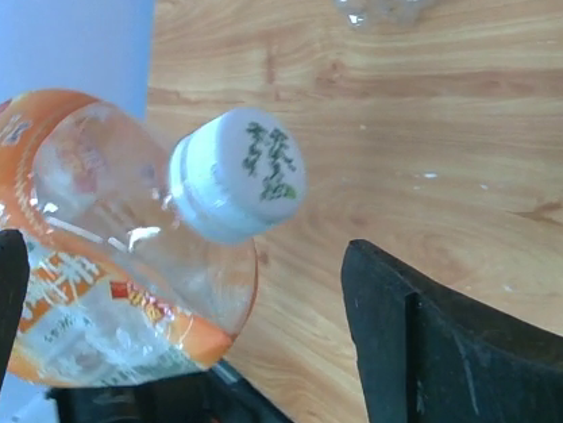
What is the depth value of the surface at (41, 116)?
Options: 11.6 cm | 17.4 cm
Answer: 17.4 cm
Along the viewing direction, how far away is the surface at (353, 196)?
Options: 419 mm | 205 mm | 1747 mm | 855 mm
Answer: 419 mm
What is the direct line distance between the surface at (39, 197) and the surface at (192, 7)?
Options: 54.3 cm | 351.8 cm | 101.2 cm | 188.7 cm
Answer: 54.3 cm
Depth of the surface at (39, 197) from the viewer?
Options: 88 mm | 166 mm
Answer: 166 mm
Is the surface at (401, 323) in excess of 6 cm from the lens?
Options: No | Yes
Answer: Yes
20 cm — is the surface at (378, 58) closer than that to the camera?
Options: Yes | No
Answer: No
